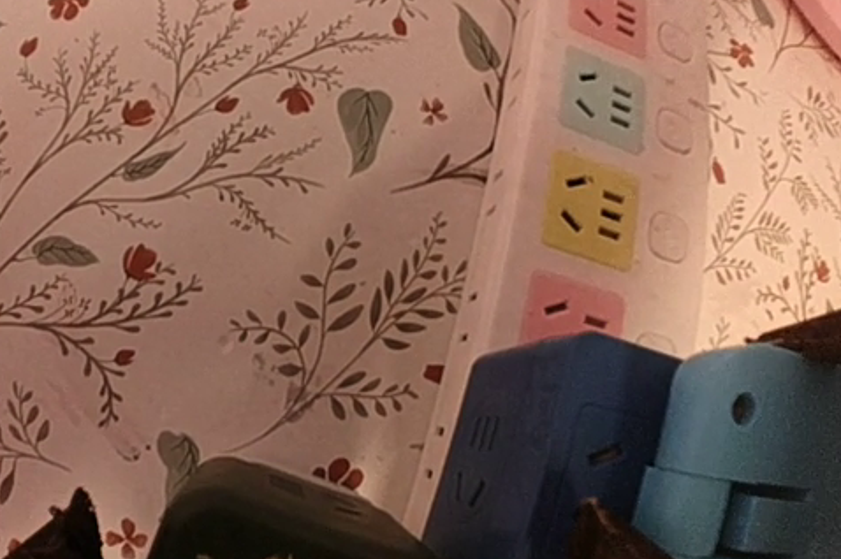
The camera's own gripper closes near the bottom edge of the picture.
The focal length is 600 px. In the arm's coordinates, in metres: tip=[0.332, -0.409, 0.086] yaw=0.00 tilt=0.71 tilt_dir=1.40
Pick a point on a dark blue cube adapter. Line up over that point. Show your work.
Dark blue cube adapter: pixel (560, 419)
Where the gripper would land: (336, 547)
Gap right in the image ≈ 0.040 m
Gap up in the image ≈ 0.021 m
Image right, in the arm's axes = (cos(yaw), sin(yaw)) = (cos(0.00), sin(0.00)) = (1.000, 0.000)
Image up, in the arm's axes = (-sin(yaw), cos(yaw)) = (0.000, 1.000)
Move = gap right · image right + gap up · image up = 0.040 · (1.000, 0.000) + 0.021 · (0.000, 1.000) = (0.040, 0.021) m
New position = tip + move = (0.332, -0.409) + (0.040, 0.021) = (0.372, -0.388) m
Distance to move = √(0.040² + 0.021²) = 0.045 m
Lined up to begin with (within 0.02 m)? 0.045 ≥ 0.02, so no
